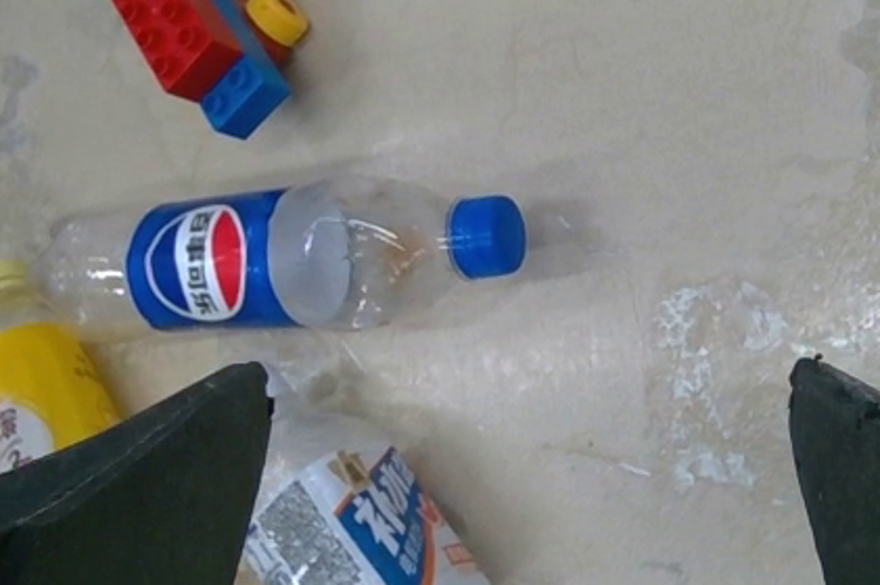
Physically, between the blue cap @ [485, 226] and the blue-labelled bottle @ [333, 253], the wider object is the blue-labelled bottle.
Which way the yellow bottle @ [42, 406] moves to reach the blue cap @ [485, 226], left or right in the image: right.
The side of the image the yellow bottle @ [42, 406] must move toward to reach the blue-labelled bottle @ [333, 253] is the right.
Vertical direction in the photo, the yellow bottle @ [42, 406] to the blue-labelled bottle @ [333, 253]: up.
The blue cap @ [485, 226] is the target; the vertical direction the yellow bottle @ [42, 406] needs to travel in the image is up.
